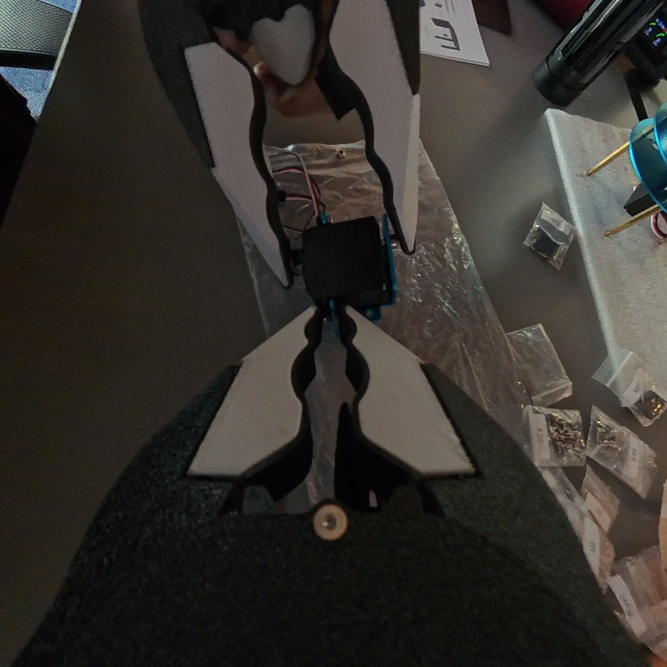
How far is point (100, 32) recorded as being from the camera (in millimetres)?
216

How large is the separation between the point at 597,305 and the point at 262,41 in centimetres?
31.4

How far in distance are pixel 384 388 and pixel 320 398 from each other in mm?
101

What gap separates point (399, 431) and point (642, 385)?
0.279m

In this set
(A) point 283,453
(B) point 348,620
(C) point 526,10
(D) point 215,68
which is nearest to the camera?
(B) point 348,620

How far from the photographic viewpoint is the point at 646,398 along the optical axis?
0.230 m

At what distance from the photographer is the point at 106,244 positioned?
0.177 m

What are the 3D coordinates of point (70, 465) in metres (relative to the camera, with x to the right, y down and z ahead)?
(-0.131, 0.066, 0.143)

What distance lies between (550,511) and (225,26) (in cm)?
19.5

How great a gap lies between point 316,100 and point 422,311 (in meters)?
0.144

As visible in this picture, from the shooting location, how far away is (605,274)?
0.871 feet

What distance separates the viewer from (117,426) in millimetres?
153

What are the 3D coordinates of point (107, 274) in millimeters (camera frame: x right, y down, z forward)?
(-134, -35, 172)

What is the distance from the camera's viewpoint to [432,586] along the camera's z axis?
0.043m

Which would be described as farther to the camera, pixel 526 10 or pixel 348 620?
pixel 526 10

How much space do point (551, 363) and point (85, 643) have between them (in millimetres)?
280

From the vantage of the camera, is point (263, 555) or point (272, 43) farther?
point (272, 43)

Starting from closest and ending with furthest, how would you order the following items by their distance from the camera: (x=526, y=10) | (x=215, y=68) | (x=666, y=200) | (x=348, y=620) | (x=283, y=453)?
(x=348, y=620), (x=283, y=453), (x=215, y=68), (x=666, y=200), (x=526, y=10)

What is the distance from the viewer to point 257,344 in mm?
181

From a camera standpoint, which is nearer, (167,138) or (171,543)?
(171,543)

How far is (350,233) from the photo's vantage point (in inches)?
5.78

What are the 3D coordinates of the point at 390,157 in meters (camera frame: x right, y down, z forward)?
(0.025, -0.077, 0.128)

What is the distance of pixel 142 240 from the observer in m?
0.182
